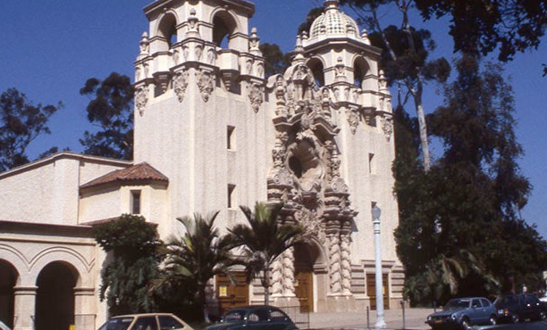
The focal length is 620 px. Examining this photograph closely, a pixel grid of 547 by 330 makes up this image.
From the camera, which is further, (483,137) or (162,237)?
(483,137)

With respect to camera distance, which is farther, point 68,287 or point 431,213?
point 431,213

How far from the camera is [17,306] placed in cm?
2539

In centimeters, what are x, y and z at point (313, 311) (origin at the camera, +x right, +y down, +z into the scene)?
(225, 836, 3554)

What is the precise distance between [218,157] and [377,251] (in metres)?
10.2

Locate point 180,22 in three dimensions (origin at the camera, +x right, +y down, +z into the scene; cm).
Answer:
(-492, -758, 3271)

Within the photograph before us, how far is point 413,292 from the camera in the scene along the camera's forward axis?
39552 millimetres

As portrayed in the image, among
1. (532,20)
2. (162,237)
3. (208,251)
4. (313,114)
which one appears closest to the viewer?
(532,20)

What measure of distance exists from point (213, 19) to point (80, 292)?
53.0 feet

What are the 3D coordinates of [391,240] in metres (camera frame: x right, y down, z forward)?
(7.61, 4.89, 40.62)

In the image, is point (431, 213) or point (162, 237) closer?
point (162, 237)

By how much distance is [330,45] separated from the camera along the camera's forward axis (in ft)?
134

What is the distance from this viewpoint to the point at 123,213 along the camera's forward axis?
2838 centimetres

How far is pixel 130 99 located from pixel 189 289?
40175 millimetres

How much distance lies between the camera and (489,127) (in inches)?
1691

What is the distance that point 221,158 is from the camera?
1242 inches

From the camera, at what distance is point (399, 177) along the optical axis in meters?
41.9

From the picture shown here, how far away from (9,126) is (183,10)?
40.6 meters

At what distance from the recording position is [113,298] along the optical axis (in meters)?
27.0

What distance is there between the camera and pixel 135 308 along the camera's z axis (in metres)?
26.5

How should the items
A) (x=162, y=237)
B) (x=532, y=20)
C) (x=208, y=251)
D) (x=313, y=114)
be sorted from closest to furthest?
(x=532, y=20)
(x=208, y=251)
(x=162, y=237)
(x=313, y=114)

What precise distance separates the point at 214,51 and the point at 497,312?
18.5 m

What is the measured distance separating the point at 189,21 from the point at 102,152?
33.1 metres
